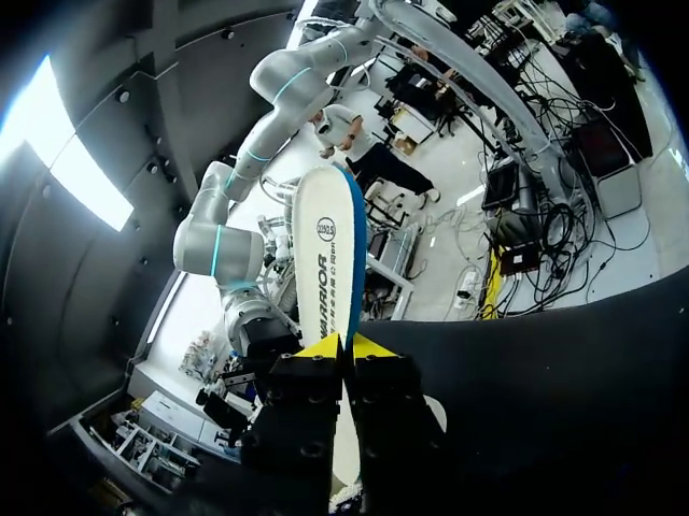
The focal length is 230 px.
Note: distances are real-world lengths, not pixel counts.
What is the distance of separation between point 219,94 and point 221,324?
412.5 centimetres

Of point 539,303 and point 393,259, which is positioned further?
point 393,259

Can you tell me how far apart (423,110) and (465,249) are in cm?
238.1

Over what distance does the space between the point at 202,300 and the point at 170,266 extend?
100.6 cm

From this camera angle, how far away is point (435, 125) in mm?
3165

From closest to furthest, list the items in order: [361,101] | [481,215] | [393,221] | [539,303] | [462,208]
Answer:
1. [539,303]
2. [481,215]
3. [462,208]
4. [393,221]
5. [361,101]

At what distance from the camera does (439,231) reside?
1.778 meters

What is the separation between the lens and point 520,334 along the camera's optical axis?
0.486ft

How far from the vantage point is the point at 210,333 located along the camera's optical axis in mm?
3709

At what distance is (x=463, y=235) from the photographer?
1471 millimetres

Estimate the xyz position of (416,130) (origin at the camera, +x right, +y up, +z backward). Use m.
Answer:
(1.228, 2.179, -3.489)

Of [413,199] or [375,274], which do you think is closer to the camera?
[375,274]

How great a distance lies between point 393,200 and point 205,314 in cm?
402.2

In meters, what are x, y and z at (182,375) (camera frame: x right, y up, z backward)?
(-3.305, -2.470, -3.188)

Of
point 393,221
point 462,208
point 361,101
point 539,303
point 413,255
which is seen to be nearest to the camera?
point 539,303

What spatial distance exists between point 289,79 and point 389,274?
1.431 metres

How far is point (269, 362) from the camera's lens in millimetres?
214

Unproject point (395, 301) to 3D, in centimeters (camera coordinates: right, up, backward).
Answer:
(37.6, -37.2, -170.1)

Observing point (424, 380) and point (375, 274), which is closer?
point (424, 380)

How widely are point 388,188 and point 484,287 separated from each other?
2.842 m

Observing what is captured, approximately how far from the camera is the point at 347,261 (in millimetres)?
101

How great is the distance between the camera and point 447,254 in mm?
1527

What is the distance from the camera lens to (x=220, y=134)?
328.2cm
